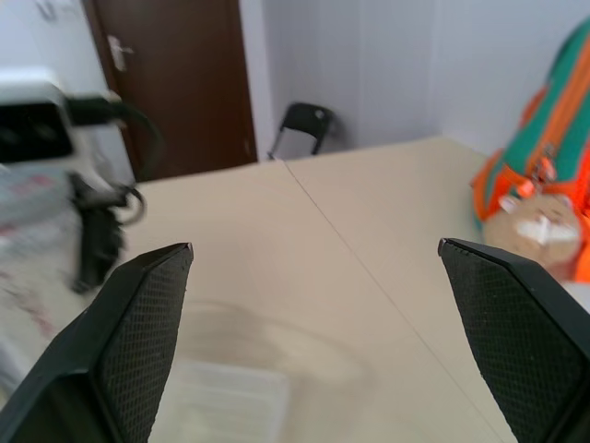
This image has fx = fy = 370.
- Where along the depth axis is the spot at 488,291, counting from the camera in inches? Round it. Spell it out.
- Three inches.
- Where along the depth axis is the spot at 498,366, counting from the camera in inches? Round it. Spell it out.
- Three inches.
- Where along the depth axis is the spot at 372,303, counting from the camera in inches? Round it. Spell it out.
- Fifteen inches.
- Where along the depth axis is the spot at 437,30, counting from the camera in inches? Round it. Spell it out.
- Thirty-one inches.
- Where along the depth axis is the spot at 171,247, counting from the camera in inches? Round it. Spell it out.
- Four inches.
